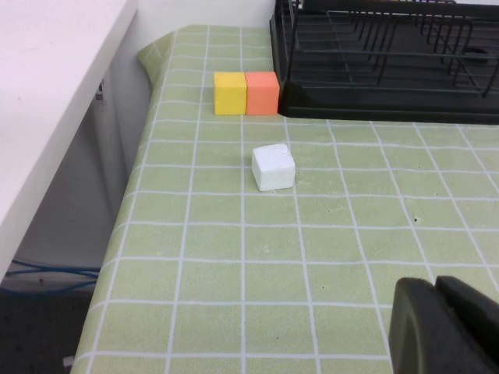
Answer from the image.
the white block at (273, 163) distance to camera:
42 cm.
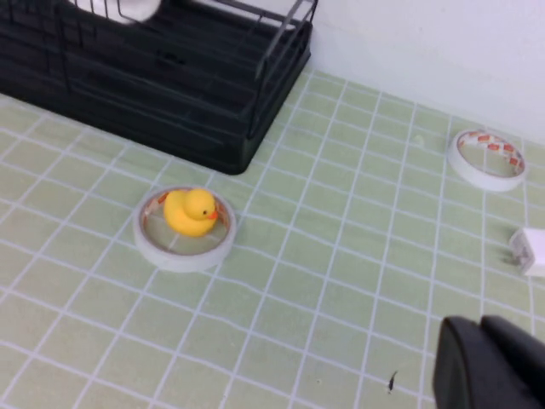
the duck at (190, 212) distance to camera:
46 cm.
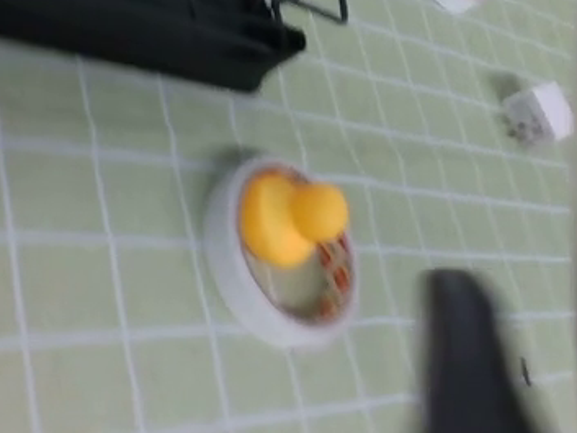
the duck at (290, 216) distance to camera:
47 cm.
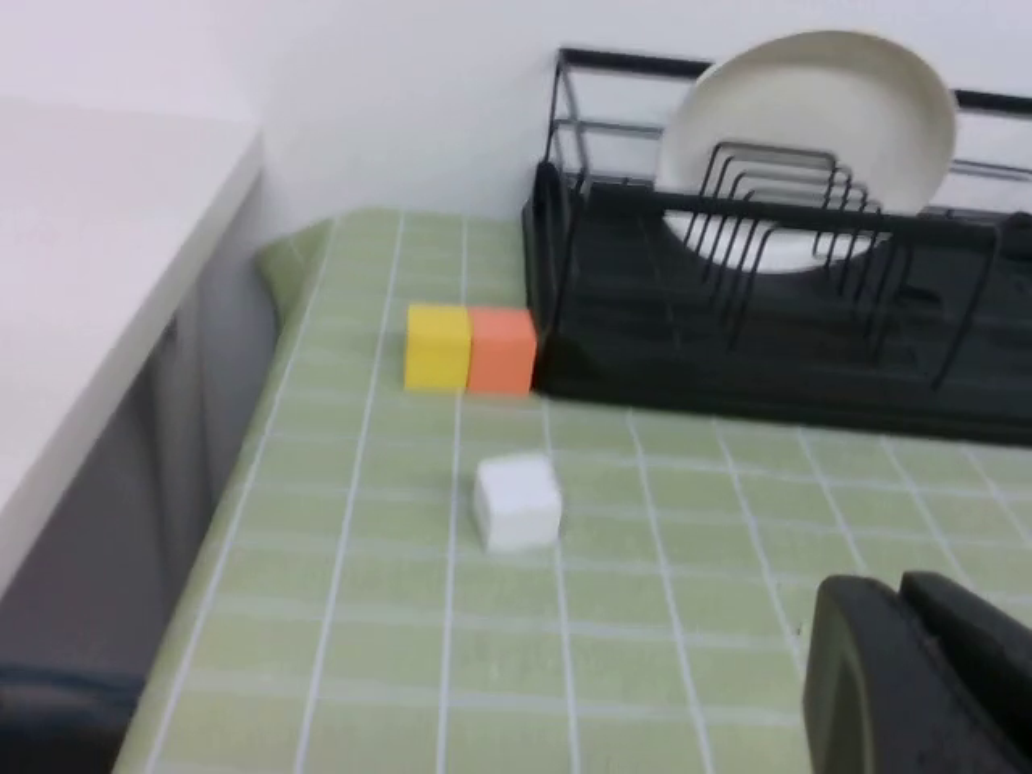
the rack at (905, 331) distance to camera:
63 cm.
